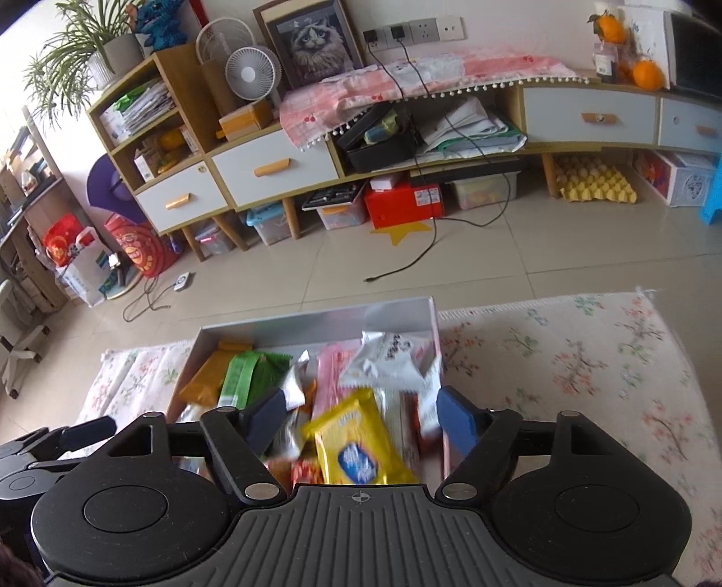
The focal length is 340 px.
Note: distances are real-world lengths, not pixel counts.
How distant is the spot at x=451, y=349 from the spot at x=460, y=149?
I get 27.7 inches.
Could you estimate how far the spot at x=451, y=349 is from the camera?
About 11.7 inches.
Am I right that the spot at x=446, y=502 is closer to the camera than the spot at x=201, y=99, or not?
yes
